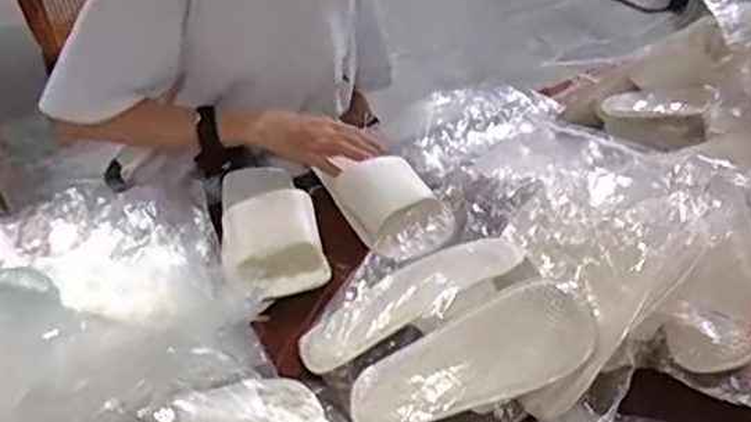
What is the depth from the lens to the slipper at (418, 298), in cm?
74.8
